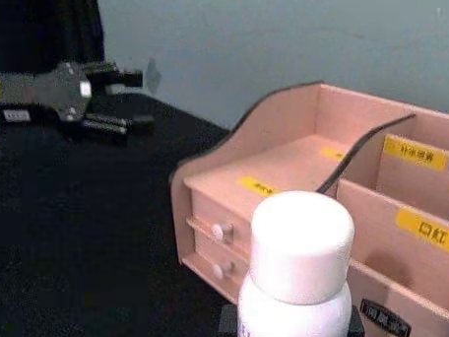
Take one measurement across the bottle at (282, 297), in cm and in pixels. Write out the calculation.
Real span ≈ 3.8 cm
Edge pixels: (239, 296), (351, 300)
Span in the image = √((351 − 239)² + (300 − 296)²) = 112 px
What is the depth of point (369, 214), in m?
0.27
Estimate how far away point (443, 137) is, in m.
0.33
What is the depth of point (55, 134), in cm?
62.6
